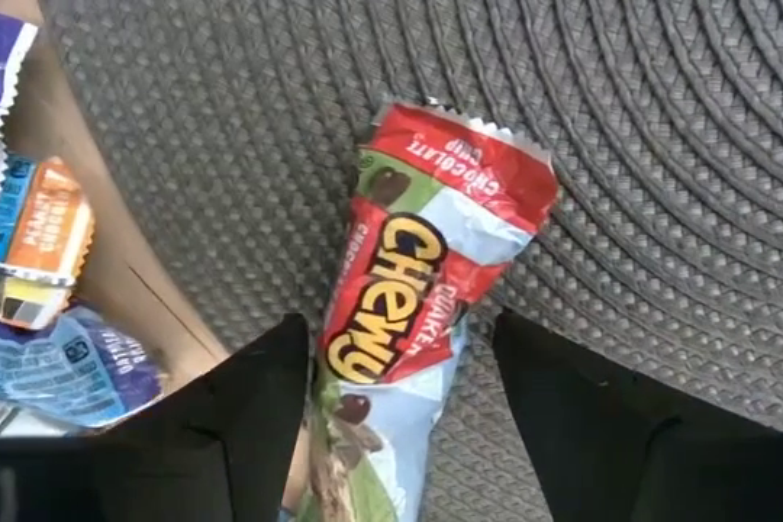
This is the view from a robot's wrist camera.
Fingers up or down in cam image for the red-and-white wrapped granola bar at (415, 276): Up.
